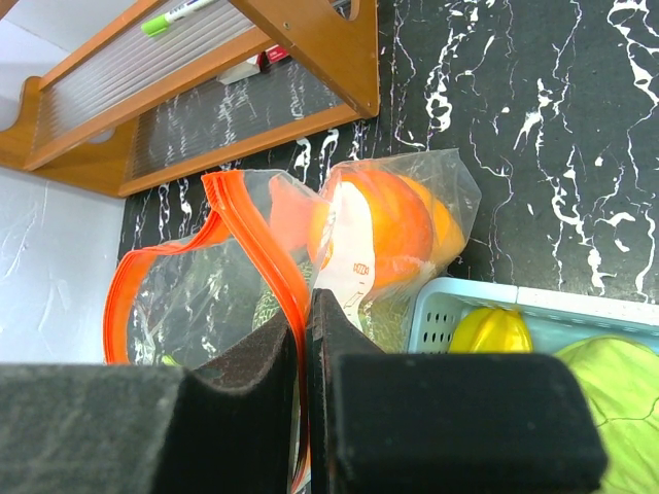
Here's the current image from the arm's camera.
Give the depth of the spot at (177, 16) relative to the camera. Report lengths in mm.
398 mm from the camera.
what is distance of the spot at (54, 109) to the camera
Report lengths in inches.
The spot at (54, 109) sits about 22.2 in away.
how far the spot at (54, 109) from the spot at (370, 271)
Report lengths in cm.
Straight line: 58.3 cm.
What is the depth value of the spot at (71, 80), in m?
Somewhere near 0.543 m.
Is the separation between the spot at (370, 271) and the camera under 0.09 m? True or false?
false
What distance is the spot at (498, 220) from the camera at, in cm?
It's 34.8 cm away.
